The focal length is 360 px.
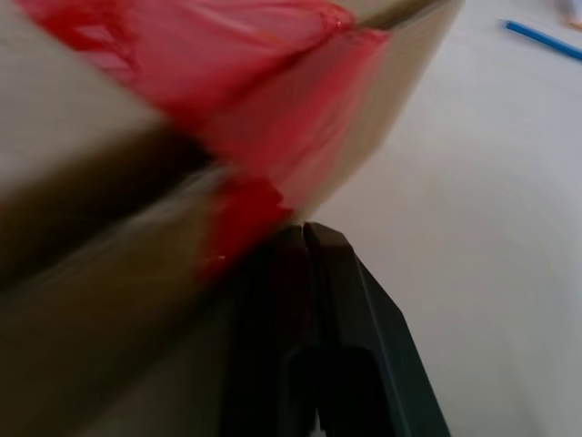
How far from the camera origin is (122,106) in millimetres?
76

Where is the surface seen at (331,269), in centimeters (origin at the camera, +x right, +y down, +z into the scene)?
(0.8, 0.9, 6.7)

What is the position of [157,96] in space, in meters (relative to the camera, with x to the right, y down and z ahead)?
(-0.029, -0.028, 0.081)

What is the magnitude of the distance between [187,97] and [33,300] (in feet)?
0.170

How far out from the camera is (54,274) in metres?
0.063

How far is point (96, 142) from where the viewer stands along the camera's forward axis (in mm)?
69

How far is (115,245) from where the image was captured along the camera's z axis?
66mm

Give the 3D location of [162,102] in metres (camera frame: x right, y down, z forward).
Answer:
(-0.028, -0.026, 0.080)

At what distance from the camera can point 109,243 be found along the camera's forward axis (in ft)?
0.216

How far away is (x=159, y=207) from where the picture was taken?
6.9 centimetres

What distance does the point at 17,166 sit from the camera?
61 mm

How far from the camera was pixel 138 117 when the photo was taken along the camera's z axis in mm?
75

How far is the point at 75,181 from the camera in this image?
0.205 ft
